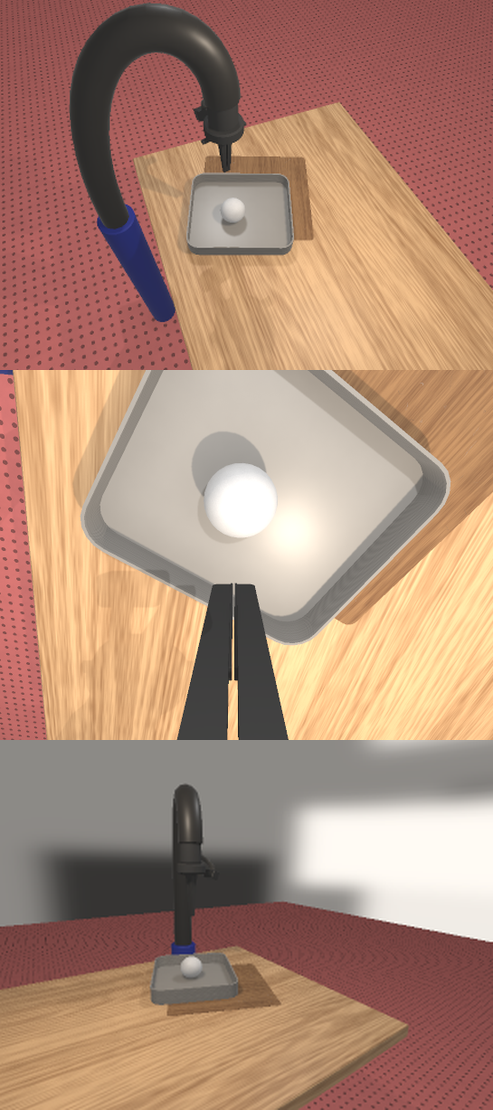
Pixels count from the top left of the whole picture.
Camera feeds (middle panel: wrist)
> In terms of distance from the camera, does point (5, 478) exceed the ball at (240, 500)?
yes
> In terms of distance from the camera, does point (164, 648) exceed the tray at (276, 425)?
yes
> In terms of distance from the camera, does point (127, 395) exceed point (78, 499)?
no
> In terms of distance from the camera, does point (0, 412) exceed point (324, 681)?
yes
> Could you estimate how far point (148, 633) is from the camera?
approx. 354 millimeters
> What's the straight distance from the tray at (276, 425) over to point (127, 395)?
approx. 123 millimeters
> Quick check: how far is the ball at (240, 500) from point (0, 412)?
approx. 991 millimeters
